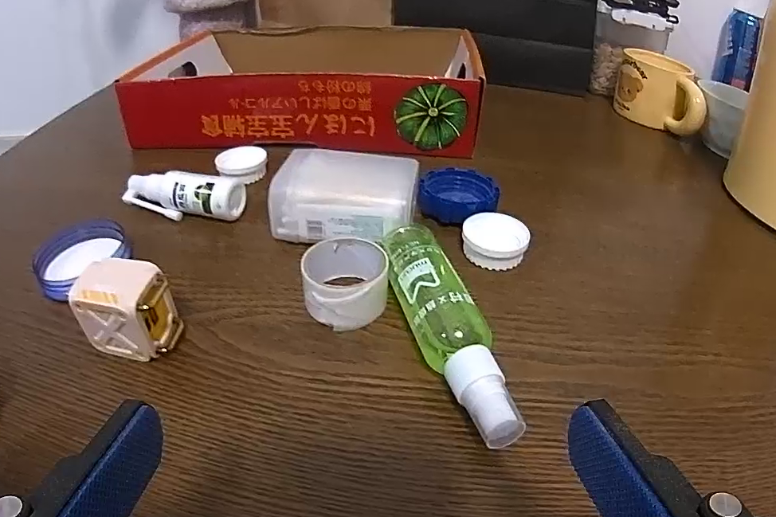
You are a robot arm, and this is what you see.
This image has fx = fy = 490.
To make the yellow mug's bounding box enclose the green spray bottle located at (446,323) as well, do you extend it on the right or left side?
left
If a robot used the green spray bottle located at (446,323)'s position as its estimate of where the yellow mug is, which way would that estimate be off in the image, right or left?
left
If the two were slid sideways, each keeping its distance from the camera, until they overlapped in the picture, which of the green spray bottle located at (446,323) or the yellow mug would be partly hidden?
the yellow mug
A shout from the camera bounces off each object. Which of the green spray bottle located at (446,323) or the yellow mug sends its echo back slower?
the yellow mug
